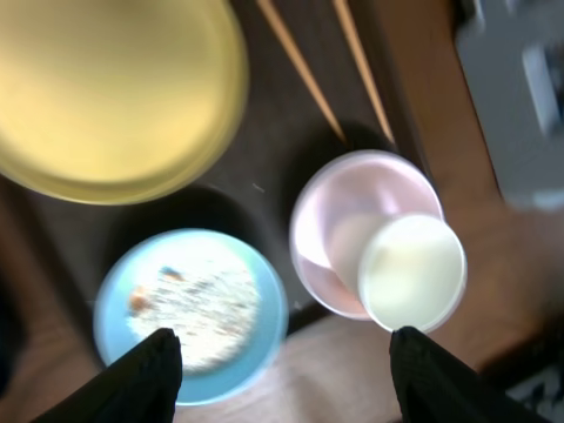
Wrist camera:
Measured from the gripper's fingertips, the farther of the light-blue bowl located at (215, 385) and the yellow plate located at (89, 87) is the yellow plate.
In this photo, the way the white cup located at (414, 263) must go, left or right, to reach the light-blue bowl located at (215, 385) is left.
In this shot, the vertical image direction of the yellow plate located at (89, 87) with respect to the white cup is up.
